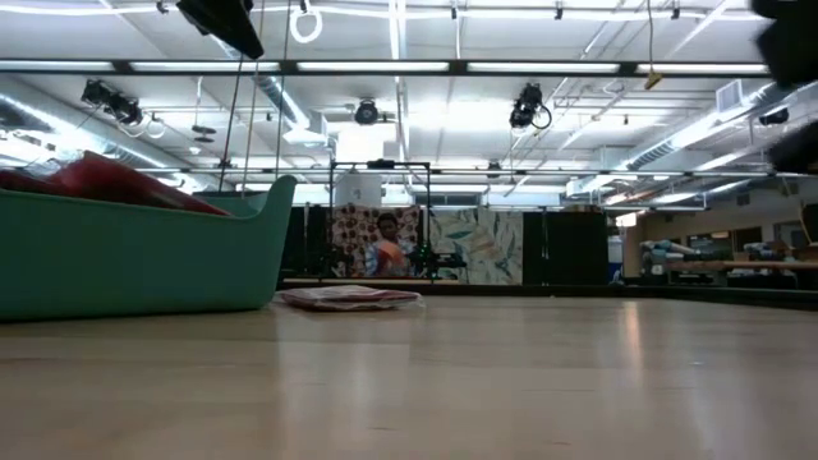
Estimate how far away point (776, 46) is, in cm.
20.7
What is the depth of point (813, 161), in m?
0.267
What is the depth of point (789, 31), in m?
0.199
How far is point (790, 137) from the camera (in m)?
0.258
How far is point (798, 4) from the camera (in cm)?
19.2
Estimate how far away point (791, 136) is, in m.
0.257
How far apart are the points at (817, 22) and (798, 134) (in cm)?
9.2
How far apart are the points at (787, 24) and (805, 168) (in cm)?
11.7
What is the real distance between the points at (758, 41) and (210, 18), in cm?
35.5
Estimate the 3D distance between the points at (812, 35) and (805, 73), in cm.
2.2
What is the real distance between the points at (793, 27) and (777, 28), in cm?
0.8
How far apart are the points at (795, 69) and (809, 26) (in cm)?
1.9
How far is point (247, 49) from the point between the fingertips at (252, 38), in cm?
1.9
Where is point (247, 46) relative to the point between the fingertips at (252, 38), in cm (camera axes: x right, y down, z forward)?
-1.0, -0.2, 1.7
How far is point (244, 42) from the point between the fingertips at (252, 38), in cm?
2.1
